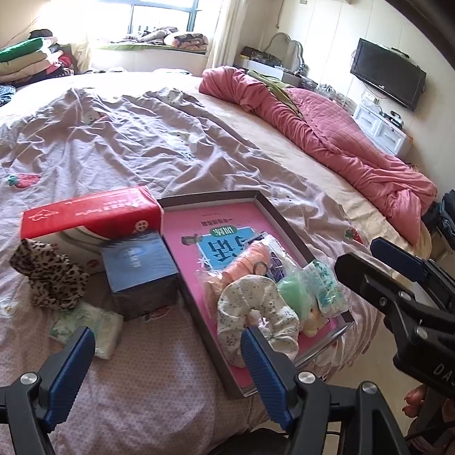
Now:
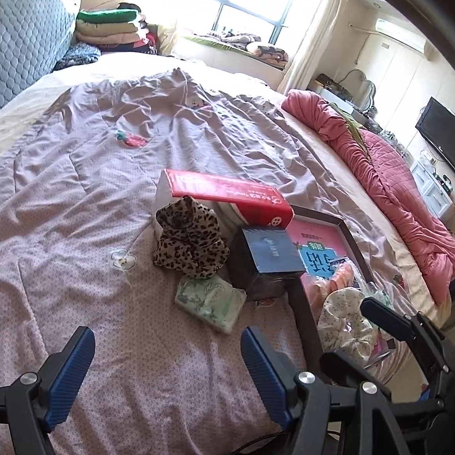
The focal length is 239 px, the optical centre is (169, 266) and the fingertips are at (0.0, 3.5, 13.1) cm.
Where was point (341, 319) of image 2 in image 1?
[242, 317]
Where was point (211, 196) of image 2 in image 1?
[57, 227]
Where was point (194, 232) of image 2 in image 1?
[42, 269]
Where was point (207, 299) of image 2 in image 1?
[76, 329]
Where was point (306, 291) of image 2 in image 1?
[196, 293]
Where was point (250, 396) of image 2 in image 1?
[143, 419]
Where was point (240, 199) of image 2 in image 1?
[89, 218]
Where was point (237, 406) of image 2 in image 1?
[130, 430]
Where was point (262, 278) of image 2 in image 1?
[122, 296]
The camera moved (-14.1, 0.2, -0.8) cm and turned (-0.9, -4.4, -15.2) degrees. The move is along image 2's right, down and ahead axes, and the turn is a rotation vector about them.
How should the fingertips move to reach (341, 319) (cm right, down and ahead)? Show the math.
Same point in image 1: (242, 317)
Lens distortion: too large to triangulate
Depth ≈ 24.3 cm
Right of the camera ≈ 22.0 cm
Down from the camera ≈ 6.8 cm
From the fingertips = (right, down, depth) - fingertips = (22.0, 6.8, 24.3) - (0.0, 3.5, 13.1) = (22.0, 3.3, 11.2) cm
Between the fingers? no
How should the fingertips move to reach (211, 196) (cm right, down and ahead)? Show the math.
Same point in image 1: (57, 227)
Lens distortion: too large to triangulate
Depth ≈ 26.4 cm
Right of the camera ≈ 4.8 cm
Down from the camera ≈ -8.1 cm
From the fingertips = (right, down, depth) - fingertips = (4.8, -8.1, 26.4) - (0.0, 3.5, 13.1) = (4.8, -11.6, 13.3) cm
Between the fingers? no
